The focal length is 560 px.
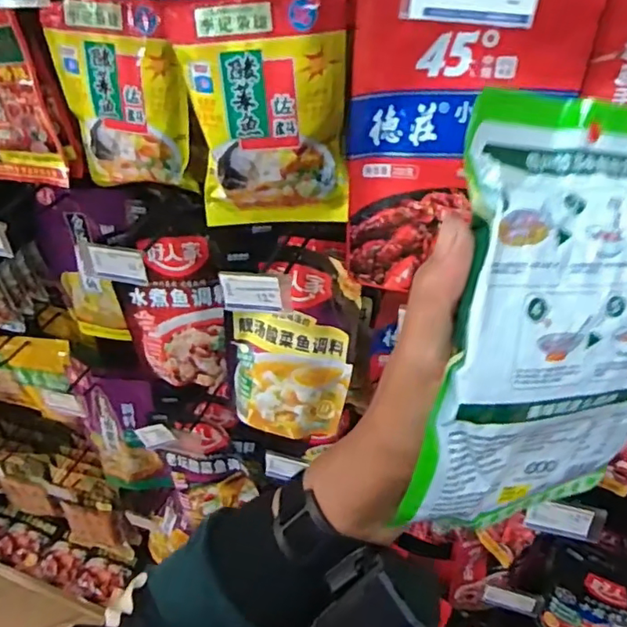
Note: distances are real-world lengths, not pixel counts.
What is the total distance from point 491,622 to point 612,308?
0.95 m

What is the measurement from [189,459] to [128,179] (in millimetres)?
476

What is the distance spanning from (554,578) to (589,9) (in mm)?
845

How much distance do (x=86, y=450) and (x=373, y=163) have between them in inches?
39.96

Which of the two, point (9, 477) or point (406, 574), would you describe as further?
point (9, 477)

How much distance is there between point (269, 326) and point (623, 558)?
0.71m

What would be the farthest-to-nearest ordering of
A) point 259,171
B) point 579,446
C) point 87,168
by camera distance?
point 87,168
point 259,171
point 579,446

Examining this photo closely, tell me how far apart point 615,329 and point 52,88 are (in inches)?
25.10

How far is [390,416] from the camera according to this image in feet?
0.87

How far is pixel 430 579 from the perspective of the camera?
99.6 cm

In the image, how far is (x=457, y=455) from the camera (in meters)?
0.26

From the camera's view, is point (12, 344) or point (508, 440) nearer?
point (508, 440)

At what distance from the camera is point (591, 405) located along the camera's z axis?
26.7 cm

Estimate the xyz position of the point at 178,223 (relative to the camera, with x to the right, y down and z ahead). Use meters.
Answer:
(-0.180, -0.119, 0.749)

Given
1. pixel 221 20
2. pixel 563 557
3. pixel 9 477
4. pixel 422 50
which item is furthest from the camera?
pixel 9 477

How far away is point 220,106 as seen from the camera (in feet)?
1.76

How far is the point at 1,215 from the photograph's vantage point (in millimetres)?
750

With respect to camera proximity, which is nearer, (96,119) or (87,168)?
(96,119)

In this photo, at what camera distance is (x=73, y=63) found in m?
0.61

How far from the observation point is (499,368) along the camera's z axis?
0.782ft

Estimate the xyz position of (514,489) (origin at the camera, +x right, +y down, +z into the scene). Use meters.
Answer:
(0.105, 0.092, 0.292)

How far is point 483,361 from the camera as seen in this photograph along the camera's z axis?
23.6cm

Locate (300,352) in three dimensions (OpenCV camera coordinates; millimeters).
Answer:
(-16, 50, 712)
